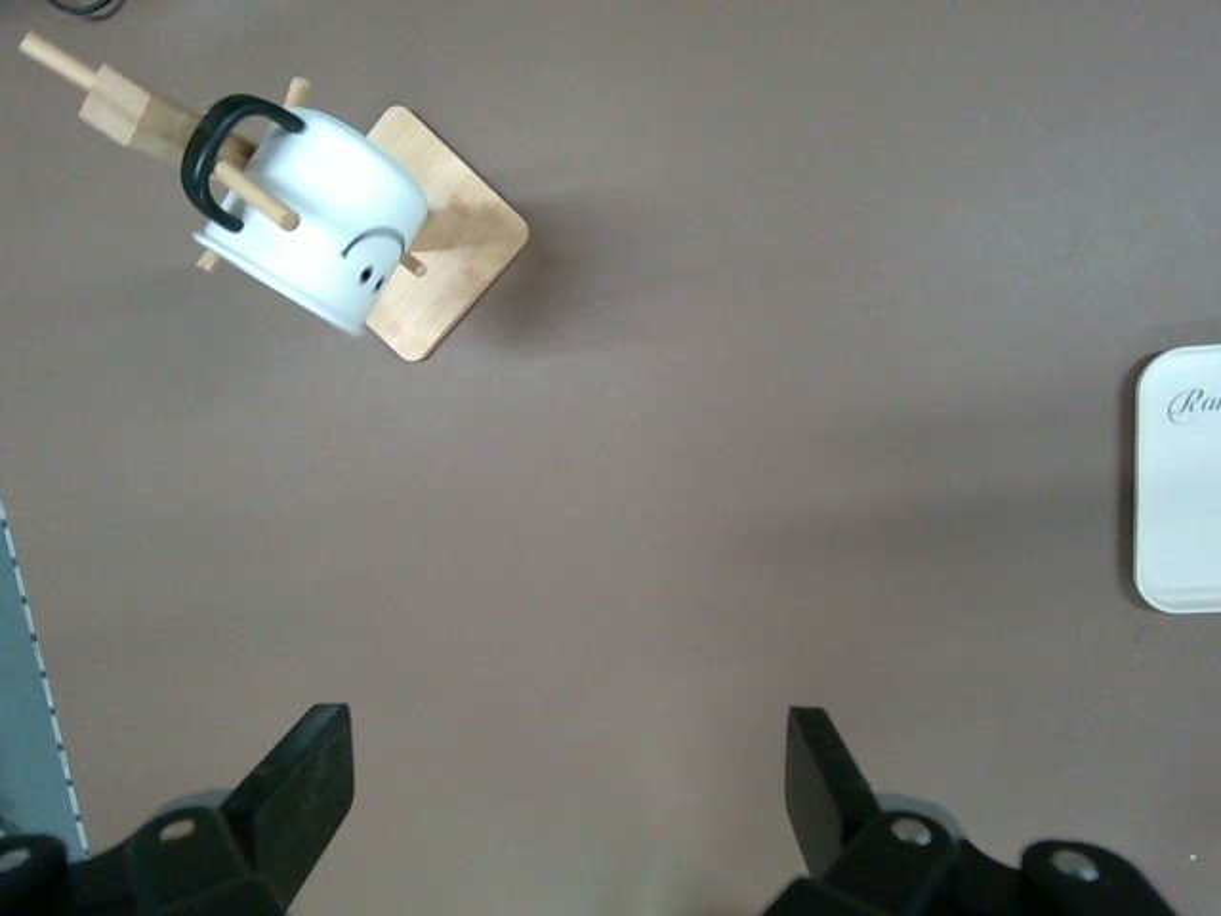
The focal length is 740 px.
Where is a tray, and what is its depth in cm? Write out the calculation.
Location: (1183, 479)
Edges: (1175, 348), (1175, 613)
Size in the image = 613 − 348 = 265 px
True size ≈ 22.1 cm
Depth = focal length × true size ÷ size in the image = 740 × 22.1 ÷ 265 = 61.7 cm
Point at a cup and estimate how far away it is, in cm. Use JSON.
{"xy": [315, 210], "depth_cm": 35.8}
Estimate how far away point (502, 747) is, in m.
0.70
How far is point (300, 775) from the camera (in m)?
0.13
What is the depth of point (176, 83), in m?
0.65
